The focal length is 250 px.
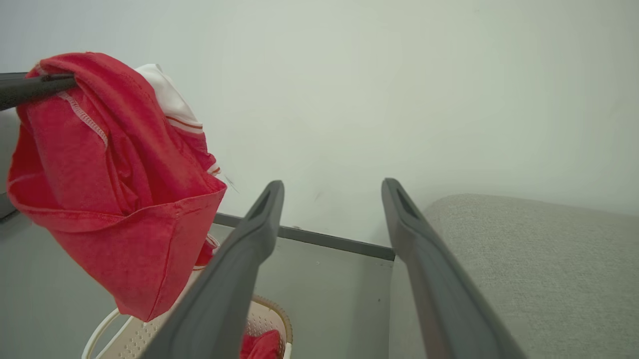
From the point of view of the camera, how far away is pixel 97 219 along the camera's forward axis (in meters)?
0.220

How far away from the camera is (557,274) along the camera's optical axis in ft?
0.814

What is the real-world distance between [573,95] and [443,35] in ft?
0.750

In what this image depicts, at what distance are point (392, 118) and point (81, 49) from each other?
2.516 ft

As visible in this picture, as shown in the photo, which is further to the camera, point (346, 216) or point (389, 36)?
point (346, 216)

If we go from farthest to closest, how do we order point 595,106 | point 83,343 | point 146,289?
point 83,343
point 595,106
point 146,289

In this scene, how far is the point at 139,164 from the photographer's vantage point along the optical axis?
233 millimetres

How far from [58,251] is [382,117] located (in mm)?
974

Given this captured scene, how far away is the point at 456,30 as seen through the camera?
37.2 centimetres

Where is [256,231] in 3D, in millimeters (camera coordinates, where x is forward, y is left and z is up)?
(82, 21, -17)

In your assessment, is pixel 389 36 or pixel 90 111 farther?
pixel 389 36

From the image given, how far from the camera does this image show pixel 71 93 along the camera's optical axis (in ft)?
0.640

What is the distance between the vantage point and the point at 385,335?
0.537m

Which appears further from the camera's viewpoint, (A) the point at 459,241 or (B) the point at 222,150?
(B) the point at 222,150

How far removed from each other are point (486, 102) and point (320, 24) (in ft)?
1.037

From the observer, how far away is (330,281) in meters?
0.649

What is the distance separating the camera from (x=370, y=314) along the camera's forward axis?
0.579 meters

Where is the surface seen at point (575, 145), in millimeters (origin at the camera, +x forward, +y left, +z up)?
(409, -445, 59)

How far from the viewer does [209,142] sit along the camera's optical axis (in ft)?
2.060

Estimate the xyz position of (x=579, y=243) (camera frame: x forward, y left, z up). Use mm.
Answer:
(284, -315, -78)

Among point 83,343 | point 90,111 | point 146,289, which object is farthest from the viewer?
point 83,343

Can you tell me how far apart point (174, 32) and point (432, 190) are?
0.639 m

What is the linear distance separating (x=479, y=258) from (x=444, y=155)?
252 mm
